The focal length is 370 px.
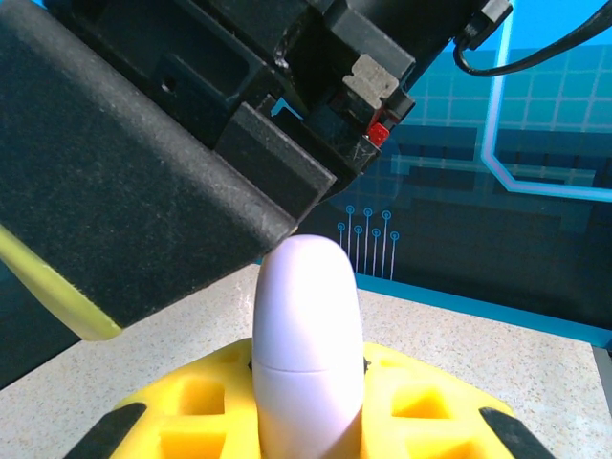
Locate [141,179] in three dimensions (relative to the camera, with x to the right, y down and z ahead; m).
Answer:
(-0.026, -0.008, 0.059)

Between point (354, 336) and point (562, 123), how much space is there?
604 mm

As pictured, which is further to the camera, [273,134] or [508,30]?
[508,30]

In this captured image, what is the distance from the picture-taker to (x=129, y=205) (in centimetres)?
6.1

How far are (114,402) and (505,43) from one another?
716 millimetres

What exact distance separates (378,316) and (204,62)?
59.9 cm

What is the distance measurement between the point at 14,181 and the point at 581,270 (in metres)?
0.703

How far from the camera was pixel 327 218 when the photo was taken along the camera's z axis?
766 mm

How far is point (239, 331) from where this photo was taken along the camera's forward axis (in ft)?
1.952

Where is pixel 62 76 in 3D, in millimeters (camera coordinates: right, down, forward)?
(-38, -24, 58)

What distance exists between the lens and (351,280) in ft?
0.229

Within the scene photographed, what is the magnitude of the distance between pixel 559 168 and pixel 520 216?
8.9 centimetres

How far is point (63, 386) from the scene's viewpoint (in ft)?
1.618

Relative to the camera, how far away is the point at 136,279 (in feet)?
0.207

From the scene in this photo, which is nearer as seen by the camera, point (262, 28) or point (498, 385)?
point (262, 28)

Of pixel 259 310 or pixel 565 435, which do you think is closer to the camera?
pixel 259 310

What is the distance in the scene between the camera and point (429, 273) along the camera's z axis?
2.286ft

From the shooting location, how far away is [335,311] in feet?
0.205

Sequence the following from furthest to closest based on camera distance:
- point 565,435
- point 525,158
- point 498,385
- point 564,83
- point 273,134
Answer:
point 525,158 > point 564,83 > point 498,385 > point 565,435 > point 273,134

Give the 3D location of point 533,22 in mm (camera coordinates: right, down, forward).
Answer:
(308, -280, 499)

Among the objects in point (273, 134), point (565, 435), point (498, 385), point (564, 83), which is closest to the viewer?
point (273, 134)

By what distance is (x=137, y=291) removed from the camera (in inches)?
2.50

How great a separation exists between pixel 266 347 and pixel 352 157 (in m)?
0.064
